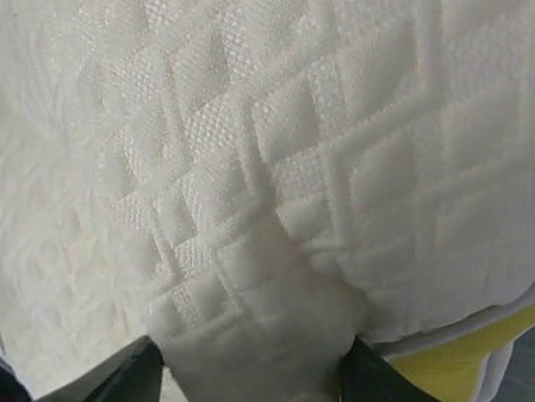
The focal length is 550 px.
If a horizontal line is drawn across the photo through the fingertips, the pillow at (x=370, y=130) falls above it.
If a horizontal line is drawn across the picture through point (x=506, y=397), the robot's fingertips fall above it.
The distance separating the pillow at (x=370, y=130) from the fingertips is 2.9 inches.
